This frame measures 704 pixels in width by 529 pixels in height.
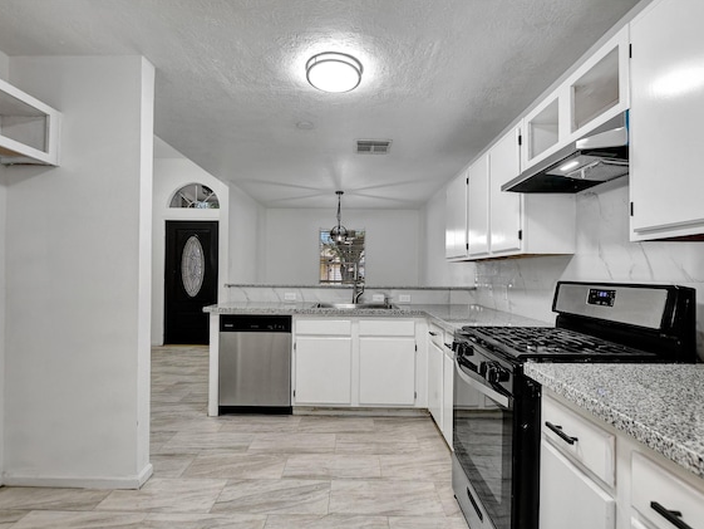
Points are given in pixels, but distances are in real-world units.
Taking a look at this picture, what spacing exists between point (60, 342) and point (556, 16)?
2991 millimetres

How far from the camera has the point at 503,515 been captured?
1478mm

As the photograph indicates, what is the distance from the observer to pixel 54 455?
224 centimetres

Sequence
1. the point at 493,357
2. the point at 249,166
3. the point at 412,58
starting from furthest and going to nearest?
the point at 249,166 → the point at 412,58 → the point at 493,357

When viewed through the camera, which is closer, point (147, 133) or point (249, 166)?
point (147, 133)

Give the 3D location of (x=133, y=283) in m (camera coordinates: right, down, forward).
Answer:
(-1.22, 0.11, 2.24)

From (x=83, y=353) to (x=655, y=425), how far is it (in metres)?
2.55

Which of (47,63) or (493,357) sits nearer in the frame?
(493,357)

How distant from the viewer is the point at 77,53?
2.22 meters

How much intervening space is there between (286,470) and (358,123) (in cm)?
249

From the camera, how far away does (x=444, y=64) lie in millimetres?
2227

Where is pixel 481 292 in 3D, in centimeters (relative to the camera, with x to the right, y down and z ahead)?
(125, 27, 390)

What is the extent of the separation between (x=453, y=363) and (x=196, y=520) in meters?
1.60

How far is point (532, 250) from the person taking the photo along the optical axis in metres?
2.24

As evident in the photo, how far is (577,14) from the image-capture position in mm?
1764

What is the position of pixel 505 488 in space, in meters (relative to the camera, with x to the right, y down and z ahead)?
(0.56, 0.82, 1.47)

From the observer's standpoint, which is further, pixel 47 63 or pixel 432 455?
pixel 432 455

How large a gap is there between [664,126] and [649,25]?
348 millimetres

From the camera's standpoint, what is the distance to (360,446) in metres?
2.85

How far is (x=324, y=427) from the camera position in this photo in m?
3.20

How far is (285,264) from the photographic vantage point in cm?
774

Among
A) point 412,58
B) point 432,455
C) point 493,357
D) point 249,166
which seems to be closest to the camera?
point 493,357

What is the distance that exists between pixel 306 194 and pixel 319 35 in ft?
13.6
